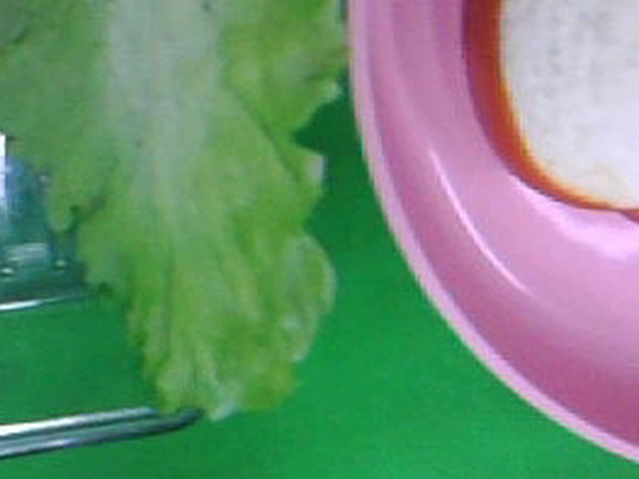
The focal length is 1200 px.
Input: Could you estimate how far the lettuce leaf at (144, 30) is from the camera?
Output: 7.3 in
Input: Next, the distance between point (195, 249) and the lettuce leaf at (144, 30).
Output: 1.4 in
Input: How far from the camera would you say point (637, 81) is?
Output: 9.1 in
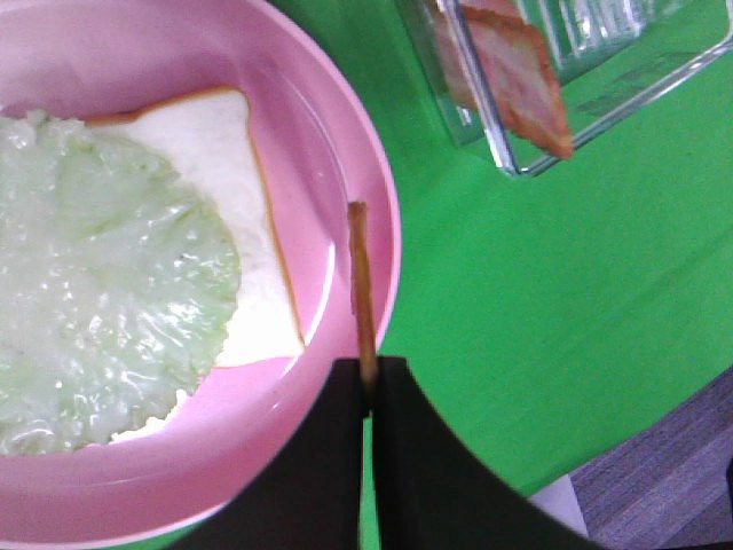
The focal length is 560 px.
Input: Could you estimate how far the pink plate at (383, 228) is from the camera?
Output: 8.9 in
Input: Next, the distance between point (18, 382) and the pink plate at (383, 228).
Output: 5.4 in
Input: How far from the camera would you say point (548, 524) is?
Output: 2.5 in
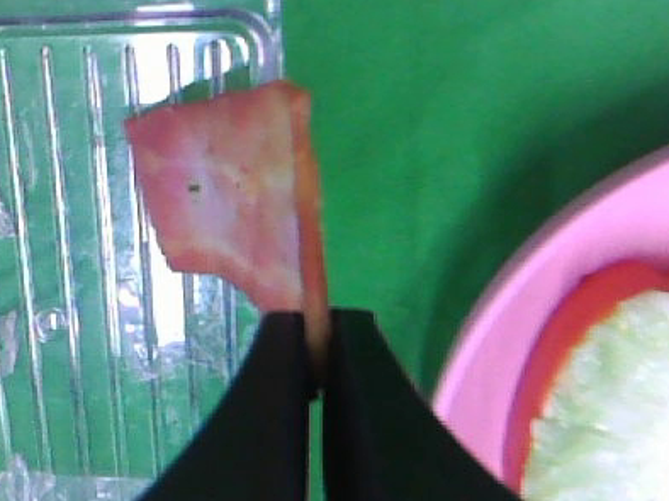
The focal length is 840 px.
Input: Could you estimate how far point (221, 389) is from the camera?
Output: 9.7 in
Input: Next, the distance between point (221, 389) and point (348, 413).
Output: 6.3 in
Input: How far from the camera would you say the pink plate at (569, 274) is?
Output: 9.1 in
